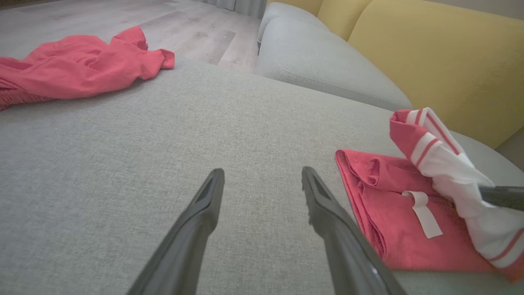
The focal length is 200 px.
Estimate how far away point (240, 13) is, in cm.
313.0
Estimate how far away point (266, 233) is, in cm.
17.4
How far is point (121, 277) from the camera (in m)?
0.133
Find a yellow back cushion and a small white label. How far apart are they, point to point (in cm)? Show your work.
Yellow back cushion: pixel (429, 53), depth ≈ 75.4 cm
Small white label: pixel (423, 213), depth ≈ 21.5 cm
Offset across the image ≈ 67.0 cm
Depth offset = 75.4 − 21.5 = 53.9 cm
Distance = √(offset across the image² + depth offset²) = √(67.0² + 53.9²) = 86.0 cm
